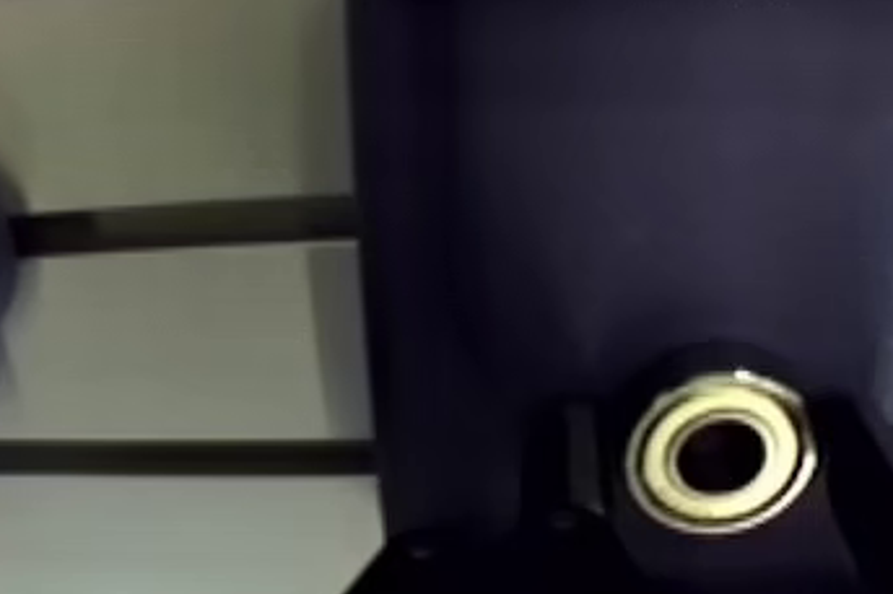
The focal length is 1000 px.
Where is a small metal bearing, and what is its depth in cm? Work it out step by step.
Position in the image: (720, 450)
Edge pixels: (626, 452), (816, 452)
Apparent size = 816 - 626 = 190 px
Actual size: about 3.4 cm
Distance from the camera = focal length * actual size / apparent size = 1000 * 3.4 / 190 = 17.9 cm
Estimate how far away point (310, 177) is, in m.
0.16
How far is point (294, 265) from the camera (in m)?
0.17
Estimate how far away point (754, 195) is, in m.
0.16
